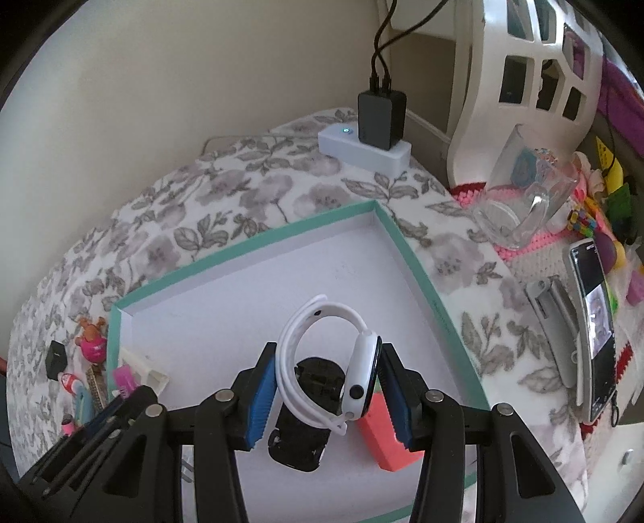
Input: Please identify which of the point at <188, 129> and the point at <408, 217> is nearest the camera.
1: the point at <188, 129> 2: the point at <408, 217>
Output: 2: the point at <408, 217>
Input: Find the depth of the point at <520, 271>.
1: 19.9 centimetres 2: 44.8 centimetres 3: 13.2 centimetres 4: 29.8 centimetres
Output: 1: 19.9 centimetres
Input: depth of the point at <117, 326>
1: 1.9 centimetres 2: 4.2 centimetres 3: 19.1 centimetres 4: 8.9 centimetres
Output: 3: 19.1 centimetres
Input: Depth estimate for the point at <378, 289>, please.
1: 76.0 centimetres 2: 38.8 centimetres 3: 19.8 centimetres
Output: 3: 19.8 centimetres
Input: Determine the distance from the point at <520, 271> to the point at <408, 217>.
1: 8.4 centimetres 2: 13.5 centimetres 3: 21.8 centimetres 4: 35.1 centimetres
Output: 2: 13.5 centimetres
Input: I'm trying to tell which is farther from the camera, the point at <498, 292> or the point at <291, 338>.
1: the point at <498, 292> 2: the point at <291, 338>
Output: 1: the point at <498, 292>
